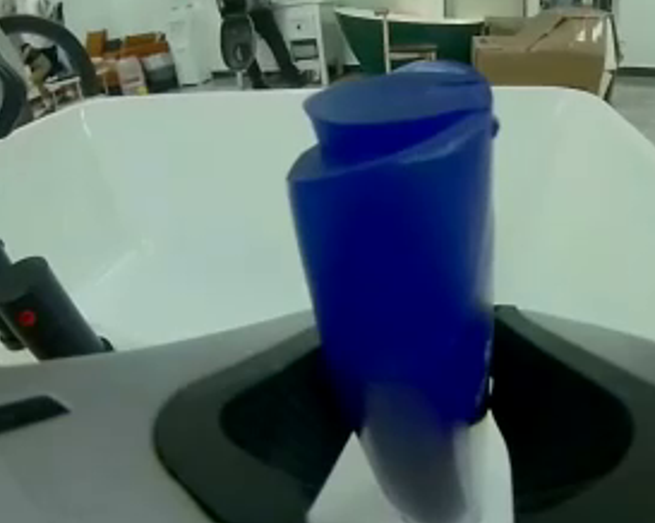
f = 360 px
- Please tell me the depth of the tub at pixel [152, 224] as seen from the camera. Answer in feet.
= 3.7
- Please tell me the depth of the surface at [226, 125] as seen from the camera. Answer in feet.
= 2.9
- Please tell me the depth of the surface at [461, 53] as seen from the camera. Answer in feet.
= 7.9
